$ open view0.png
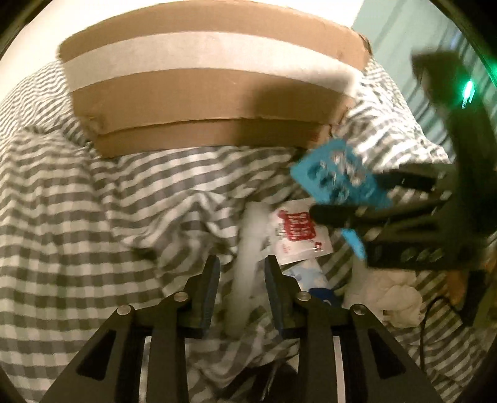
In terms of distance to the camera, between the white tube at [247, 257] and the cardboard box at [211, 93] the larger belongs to the white tube.
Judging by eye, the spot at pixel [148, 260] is 16 cm from the camera.
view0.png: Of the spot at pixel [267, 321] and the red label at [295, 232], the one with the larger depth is the red label at [295, 232].
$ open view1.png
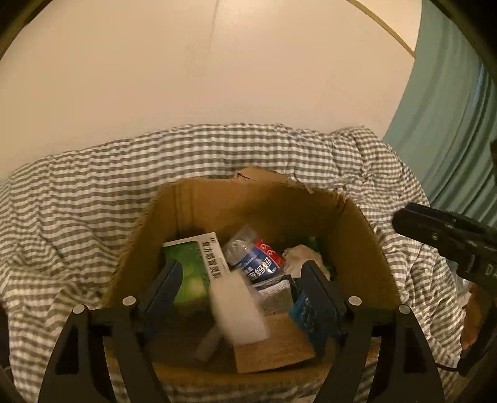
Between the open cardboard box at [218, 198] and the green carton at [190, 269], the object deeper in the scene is the open cardboard box.
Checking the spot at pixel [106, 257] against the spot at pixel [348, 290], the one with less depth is the spot at pixel [348, 290].
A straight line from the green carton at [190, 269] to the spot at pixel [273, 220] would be 14 cm long.
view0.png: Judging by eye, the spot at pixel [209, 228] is 18 cm from the camera.
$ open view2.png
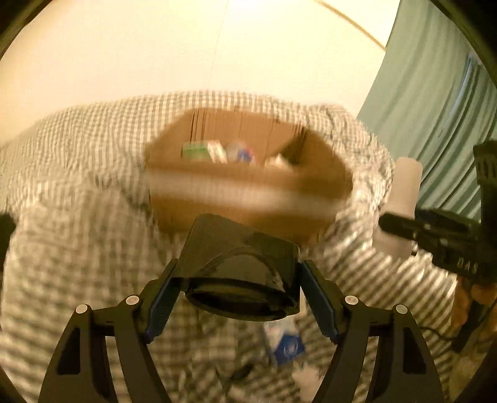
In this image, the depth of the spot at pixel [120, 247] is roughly 22 cm.
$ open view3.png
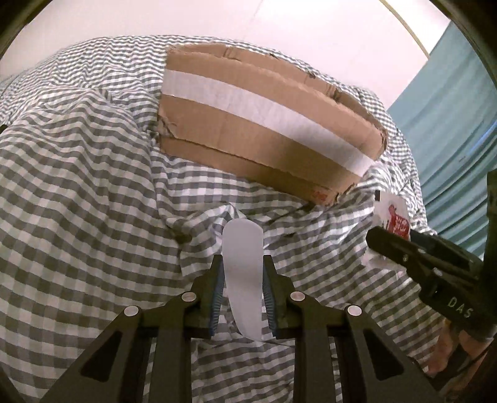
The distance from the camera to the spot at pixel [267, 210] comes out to 25 cm.
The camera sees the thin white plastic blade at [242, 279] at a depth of 13 cm.
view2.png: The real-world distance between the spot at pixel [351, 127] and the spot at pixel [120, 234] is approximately 79 cm.
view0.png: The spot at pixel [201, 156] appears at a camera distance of 20 cm.
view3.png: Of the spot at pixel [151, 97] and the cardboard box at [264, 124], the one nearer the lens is the cardboard box at [264, 124].
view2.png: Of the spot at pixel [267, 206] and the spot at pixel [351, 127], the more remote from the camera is the spot at pixel [351, 127].
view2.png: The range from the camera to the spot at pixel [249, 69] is 50 cm.
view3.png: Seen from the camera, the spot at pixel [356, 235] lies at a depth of 26 cm.
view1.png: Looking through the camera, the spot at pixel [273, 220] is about 29 cm away.
